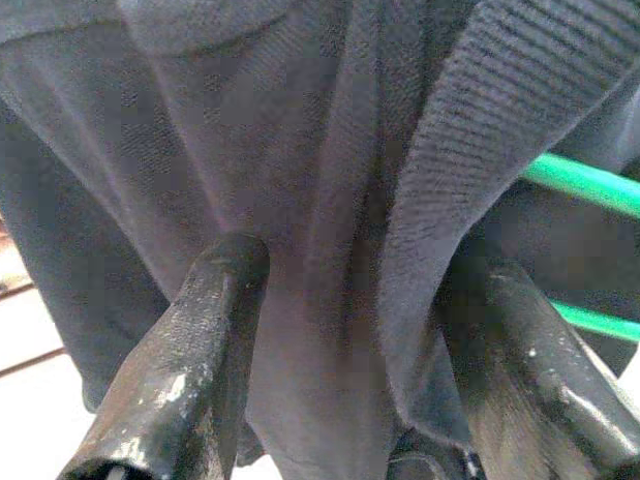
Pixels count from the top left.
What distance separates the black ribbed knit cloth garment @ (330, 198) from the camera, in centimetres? Maybe 8.8 centimetres.
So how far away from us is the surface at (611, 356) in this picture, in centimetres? Roughly 11.7 centimetres.
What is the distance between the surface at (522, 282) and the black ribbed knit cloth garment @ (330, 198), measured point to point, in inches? ~1.6 inches
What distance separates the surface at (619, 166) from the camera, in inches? Estimated at 3.2 inches.
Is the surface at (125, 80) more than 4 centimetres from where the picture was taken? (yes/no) yes
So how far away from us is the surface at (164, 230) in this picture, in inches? I'd estimate 4.8 inches.
